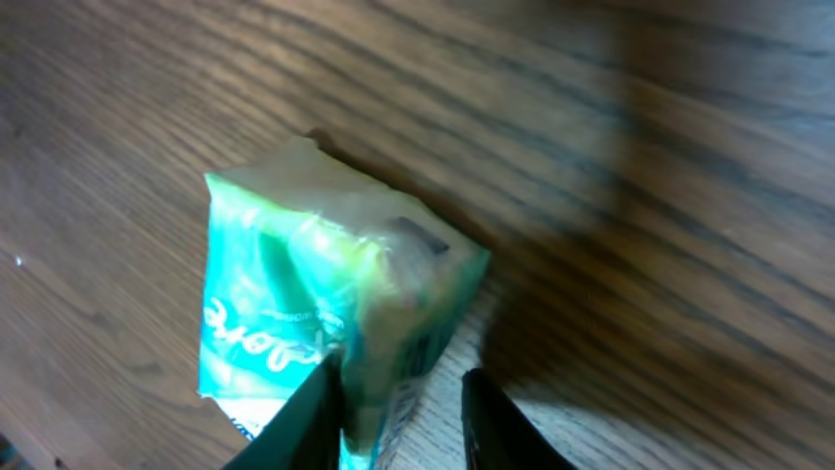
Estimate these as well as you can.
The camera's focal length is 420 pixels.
**The teal plastic packet near (343, 273), relative to the gripper: left side or right side?**
Left

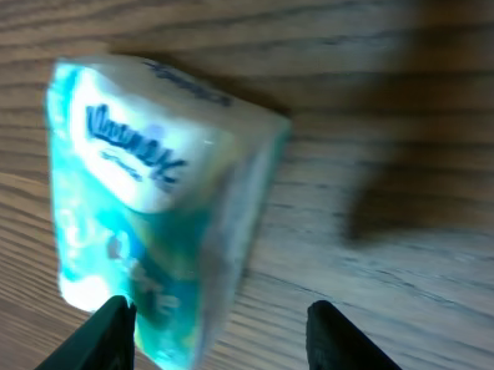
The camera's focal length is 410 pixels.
**The teal plastic packet near (166, 147), relative to the gripper: left side or right side?**
Left

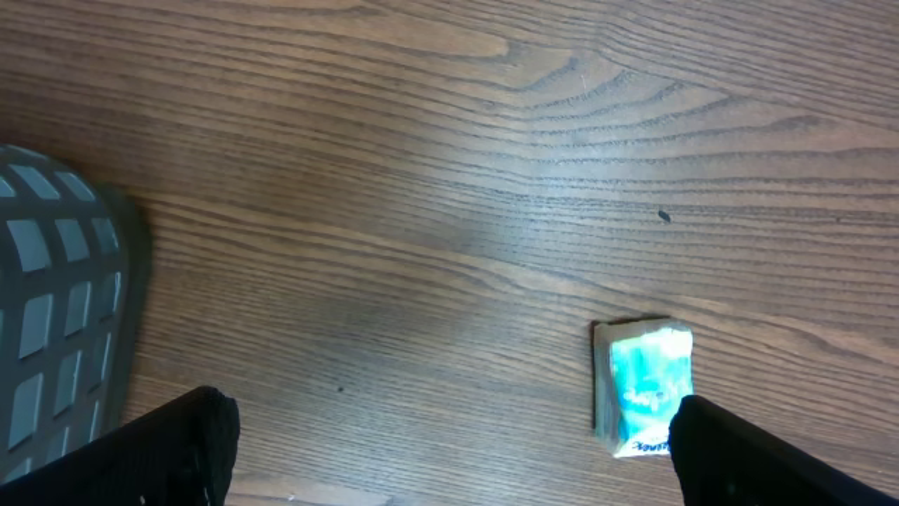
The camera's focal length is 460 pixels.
**The grey basket near (66, 255), relative to the gripper: left side or right side?**
Left

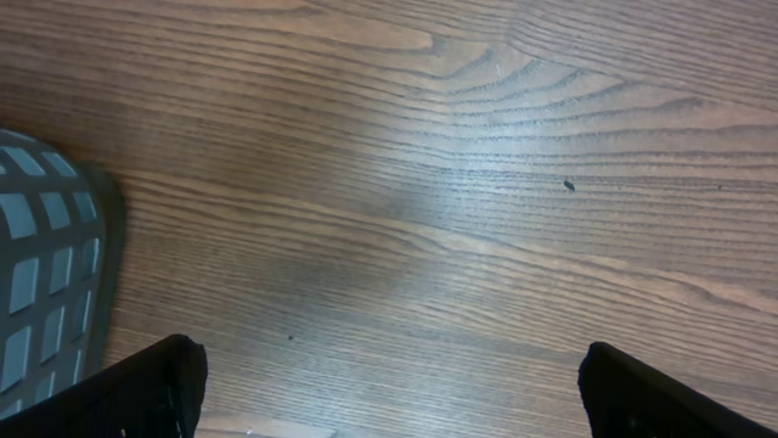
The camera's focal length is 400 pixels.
**The grey basket near (55, 229), relative to the gripper: left side or right side?**
Left

